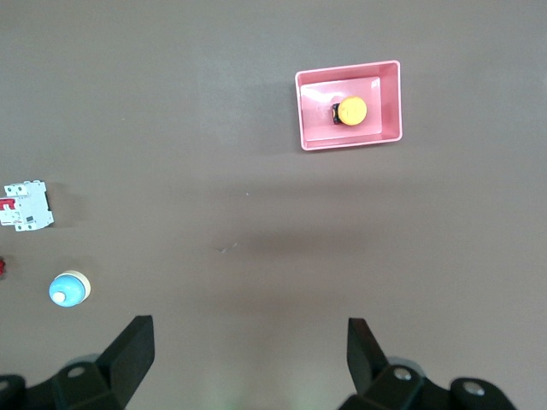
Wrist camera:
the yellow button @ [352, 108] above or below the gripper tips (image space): Above.
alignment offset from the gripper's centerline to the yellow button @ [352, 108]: 119 mm to the right, then 159 mm up.
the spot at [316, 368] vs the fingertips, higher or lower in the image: Lower.
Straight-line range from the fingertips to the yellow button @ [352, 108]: 365 mm.
